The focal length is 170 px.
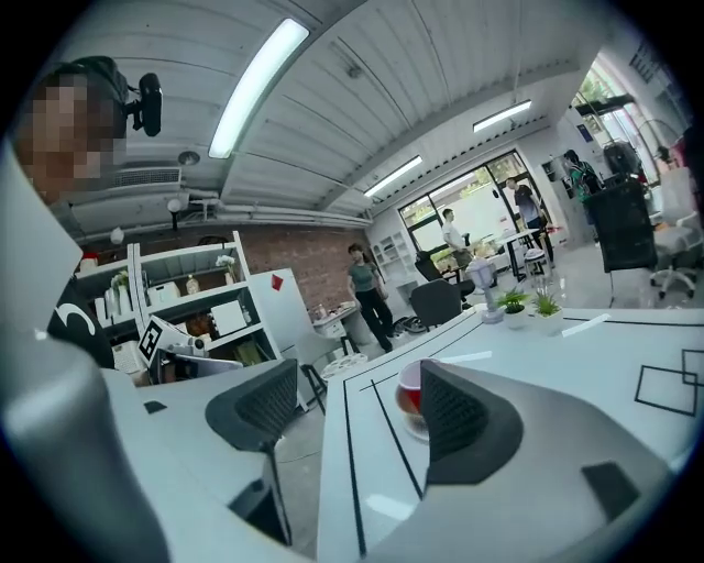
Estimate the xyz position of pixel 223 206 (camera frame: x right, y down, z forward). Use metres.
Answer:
(-1.587, -0.928, 1.649)

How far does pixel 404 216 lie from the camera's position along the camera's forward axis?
4.45 m

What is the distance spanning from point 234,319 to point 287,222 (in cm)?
193.7

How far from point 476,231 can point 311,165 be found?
150.68 inches

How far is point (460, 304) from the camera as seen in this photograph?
1.28m

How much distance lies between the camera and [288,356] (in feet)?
5.26

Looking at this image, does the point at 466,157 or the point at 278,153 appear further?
the point at 466,157

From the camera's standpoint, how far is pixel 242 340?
5.498 ft

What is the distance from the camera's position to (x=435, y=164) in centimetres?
318.3

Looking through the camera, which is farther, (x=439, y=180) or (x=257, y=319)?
(x=439, y=180)

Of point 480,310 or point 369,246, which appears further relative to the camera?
point 369,246

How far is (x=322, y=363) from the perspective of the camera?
1901 mm

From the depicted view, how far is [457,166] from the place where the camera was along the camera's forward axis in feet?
10.14

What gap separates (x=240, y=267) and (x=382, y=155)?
2648 millimetres

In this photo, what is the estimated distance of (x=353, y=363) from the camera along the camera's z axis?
1.27 m

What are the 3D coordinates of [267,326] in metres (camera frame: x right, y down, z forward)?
(-0.810, 0.426, 1.463)

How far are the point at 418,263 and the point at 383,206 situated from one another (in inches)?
108.58
